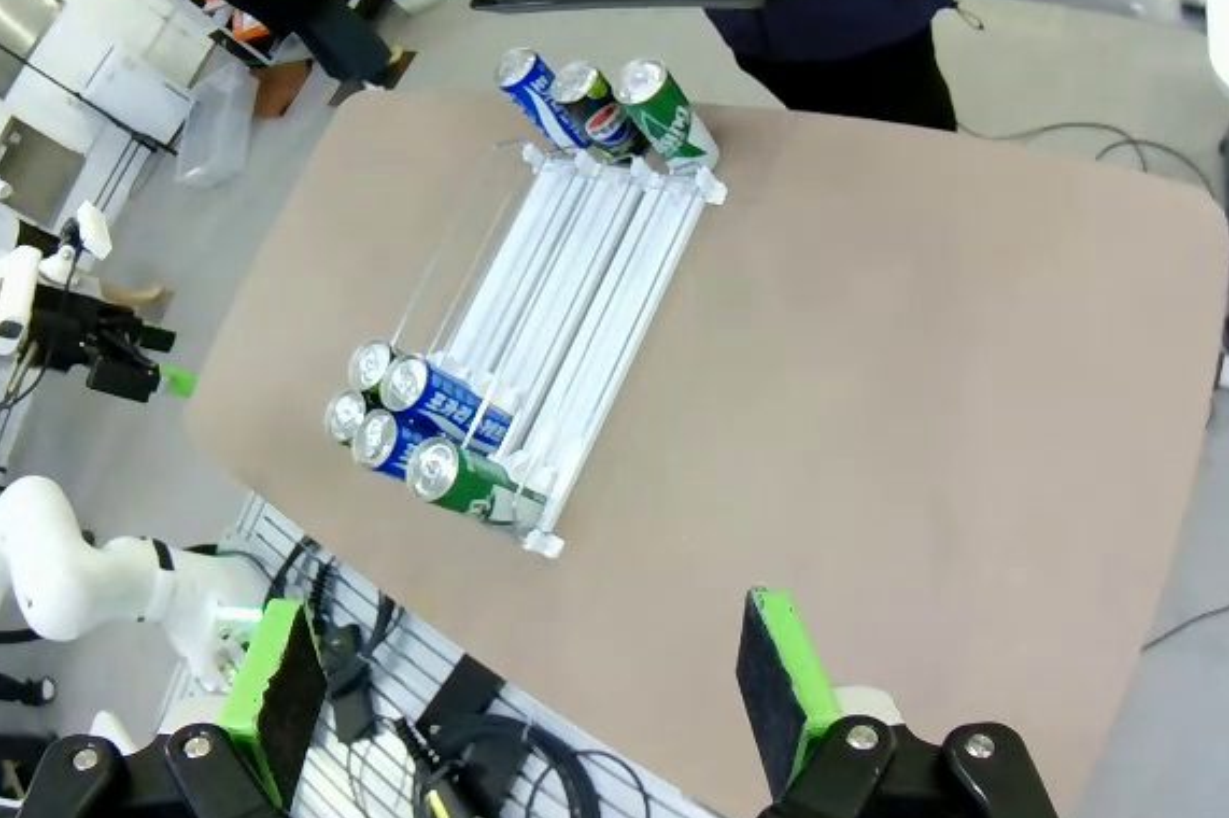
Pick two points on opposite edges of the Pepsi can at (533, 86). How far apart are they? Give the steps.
Actual span: about 13.1 cm
Opposite edges: (504, 54), (587, 145)
Span in pixels = sqrt((587 - 504)^2 + (145 - 54)^2) = 123 px
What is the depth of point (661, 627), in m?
0.607
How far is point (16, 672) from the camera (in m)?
3.079
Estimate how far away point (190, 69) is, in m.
3.926
